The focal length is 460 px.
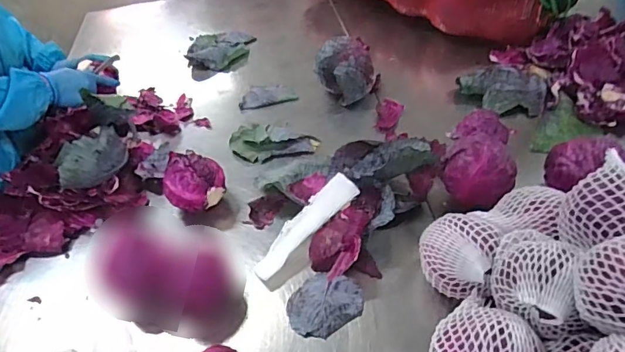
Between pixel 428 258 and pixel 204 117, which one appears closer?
pixel 428 258

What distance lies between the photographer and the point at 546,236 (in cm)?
60.8

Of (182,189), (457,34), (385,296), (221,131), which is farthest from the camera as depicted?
(457,34)

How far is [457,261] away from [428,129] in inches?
16.13

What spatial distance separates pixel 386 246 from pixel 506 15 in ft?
2.27

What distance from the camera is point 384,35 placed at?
128.4cm

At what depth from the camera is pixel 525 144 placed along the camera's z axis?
917 millimetres

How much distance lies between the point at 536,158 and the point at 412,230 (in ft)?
0.94

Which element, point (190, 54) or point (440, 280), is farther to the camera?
point (190, 54)

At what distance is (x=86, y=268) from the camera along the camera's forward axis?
2.582 ft

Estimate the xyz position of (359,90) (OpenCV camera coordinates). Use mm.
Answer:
(106, -193, 1029)

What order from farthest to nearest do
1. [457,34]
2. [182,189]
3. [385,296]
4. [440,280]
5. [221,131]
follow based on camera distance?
[457,34] → [221,131] → [182,189] → [385,296] → [440,280]

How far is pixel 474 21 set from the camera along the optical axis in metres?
1.14

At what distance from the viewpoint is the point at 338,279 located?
703mm

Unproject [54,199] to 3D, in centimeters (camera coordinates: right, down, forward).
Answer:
(-47.4, 4.3, 84.5)

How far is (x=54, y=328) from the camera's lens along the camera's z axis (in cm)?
71.7

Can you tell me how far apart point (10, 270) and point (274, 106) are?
0.61 meters

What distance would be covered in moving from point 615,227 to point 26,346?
830 millimetres

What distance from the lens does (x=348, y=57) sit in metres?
1.00

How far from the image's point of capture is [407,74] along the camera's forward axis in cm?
128.8

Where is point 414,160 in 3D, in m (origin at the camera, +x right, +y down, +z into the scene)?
(0.174, -0.026, 0.779)

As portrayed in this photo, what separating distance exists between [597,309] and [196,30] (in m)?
1.28

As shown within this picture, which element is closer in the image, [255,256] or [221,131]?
[255,256]
